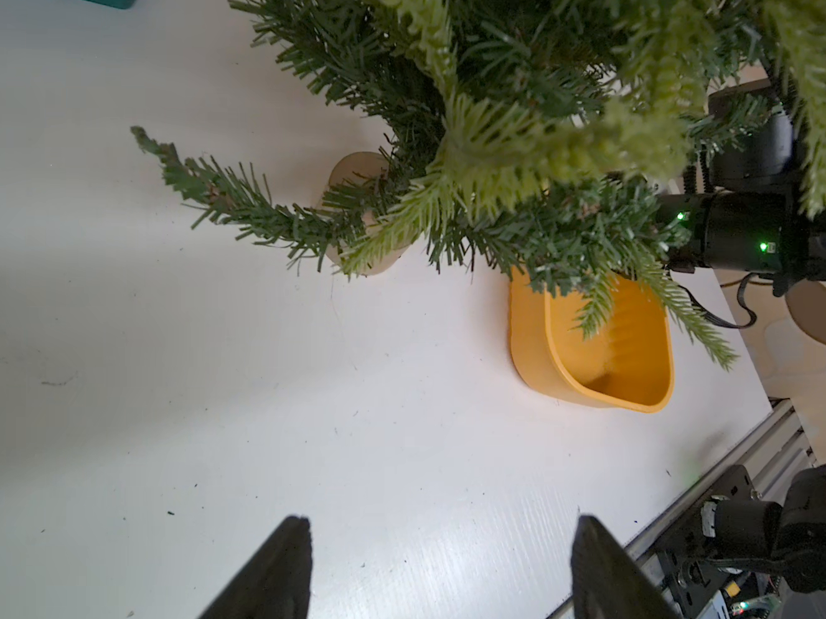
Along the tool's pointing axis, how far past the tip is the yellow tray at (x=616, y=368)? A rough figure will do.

Roughly 30 cm.

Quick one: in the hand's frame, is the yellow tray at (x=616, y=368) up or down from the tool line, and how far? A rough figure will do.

Down 17 cm.

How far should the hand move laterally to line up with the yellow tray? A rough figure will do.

Right 18 cm.

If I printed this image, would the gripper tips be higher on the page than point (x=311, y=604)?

Yes.

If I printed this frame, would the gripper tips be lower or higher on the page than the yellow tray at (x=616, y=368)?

Lower.

